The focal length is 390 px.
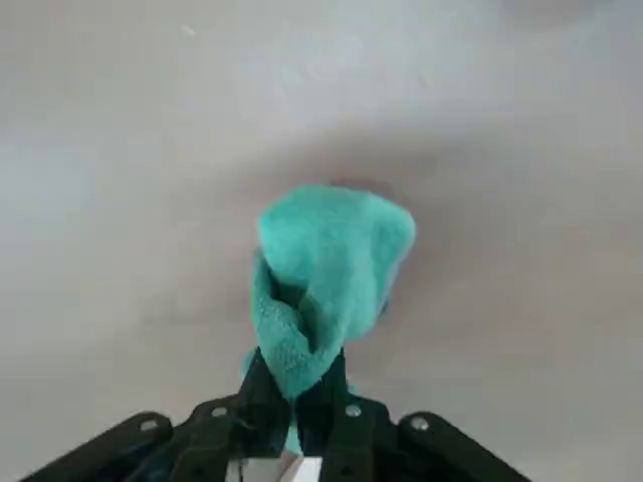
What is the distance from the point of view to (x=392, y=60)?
0.222 m

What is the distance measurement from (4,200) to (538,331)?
1.257 ft

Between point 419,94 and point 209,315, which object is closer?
point 419,94

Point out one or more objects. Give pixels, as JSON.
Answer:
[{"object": "green cloth", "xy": [327, 272]}]

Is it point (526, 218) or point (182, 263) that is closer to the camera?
point (526, 218)

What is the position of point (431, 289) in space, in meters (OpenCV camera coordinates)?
(0.074, 0.031, 0.268)

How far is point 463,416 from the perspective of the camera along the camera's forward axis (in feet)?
0.988

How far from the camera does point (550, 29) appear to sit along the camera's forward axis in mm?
211

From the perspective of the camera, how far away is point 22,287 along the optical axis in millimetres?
288

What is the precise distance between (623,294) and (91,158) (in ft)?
1.197

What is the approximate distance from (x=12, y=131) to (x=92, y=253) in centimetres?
9.2

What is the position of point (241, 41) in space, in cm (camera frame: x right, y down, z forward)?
(-4.8, -11.8, 22.4)

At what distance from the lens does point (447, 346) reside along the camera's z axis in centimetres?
28.2

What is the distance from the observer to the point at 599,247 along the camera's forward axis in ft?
0.820

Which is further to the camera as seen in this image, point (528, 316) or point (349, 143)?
point (528, 316)

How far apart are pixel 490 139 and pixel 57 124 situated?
0.890 ft

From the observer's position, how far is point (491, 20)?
0.212 m

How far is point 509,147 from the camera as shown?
0.233 m
